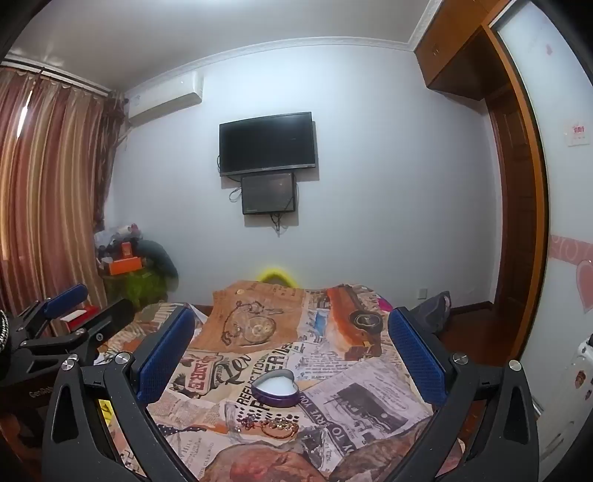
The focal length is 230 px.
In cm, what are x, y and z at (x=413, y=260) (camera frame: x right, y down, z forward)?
(96.0, 11.9, 158.7)

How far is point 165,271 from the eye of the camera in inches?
67.94

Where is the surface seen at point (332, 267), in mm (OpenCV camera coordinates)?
(323, 163, 1671)

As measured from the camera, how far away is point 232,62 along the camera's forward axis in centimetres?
151.9

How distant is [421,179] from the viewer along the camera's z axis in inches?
58.51

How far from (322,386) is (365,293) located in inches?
24.07

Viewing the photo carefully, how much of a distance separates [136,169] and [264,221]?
1.404 meters

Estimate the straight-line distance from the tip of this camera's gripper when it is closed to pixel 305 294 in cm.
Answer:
97.1

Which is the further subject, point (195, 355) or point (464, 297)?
point (464, 297)

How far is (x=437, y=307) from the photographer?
134.8cm

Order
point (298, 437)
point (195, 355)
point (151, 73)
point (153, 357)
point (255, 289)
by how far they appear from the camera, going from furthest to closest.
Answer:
1. point (151, 73)
2. point (255, 289)
3. point (195, 355)
4. point (298, 437)
5. point (153, 357)

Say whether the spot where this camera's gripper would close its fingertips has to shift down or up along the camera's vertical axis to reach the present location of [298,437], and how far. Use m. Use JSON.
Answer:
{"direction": "down", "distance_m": 0.269}

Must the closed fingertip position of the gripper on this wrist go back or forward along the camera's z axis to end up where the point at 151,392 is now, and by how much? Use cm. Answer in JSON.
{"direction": "back", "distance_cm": 6.6}

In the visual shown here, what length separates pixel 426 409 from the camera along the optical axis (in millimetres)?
279

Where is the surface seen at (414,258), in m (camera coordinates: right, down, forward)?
(0.972, 0.104, 1.583)

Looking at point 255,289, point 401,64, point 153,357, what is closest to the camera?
point 153,357

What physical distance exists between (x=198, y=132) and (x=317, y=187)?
110.7 cm

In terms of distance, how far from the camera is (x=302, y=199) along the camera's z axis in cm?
162.7

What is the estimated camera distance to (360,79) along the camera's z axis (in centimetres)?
142.6

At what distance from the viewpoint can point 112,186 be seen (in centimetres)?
181.4

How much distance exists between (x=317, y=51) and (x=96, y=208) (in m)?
2.457

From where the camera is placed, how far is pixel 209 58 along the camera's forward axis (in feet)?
4.951

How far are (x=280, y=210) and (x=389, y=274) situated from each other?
950mm

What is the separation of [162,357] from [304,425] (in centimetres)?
36.9

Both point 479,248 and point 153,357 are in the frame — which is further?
point 479,248

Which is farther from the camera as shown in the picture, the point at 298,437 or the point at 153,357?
the point at 298,437

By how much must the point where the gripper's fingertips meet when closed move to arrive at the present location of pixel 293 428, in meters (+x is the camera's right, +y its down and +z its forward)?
(0.007, 0.282, 0.176)
